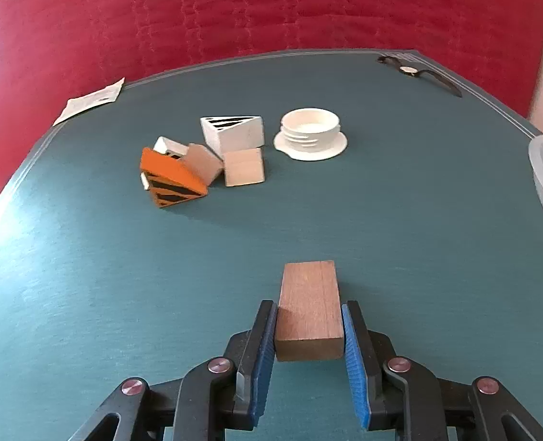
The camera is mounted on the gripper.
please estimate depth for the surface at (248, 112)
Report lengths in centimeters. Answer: about 33 centimeters
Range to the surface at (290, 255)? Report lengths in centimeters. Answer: about 18 centimeters
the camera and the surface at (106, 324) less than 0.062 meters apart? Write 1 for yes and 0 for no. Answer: 0
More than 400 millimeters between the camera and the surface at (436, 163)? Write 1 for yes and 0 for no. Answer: 0
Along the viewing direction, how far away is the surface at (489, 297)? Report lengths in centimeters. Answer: about 14 centimeters
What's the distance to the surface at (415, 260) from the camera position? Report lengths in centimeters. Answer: about 16 centimeters
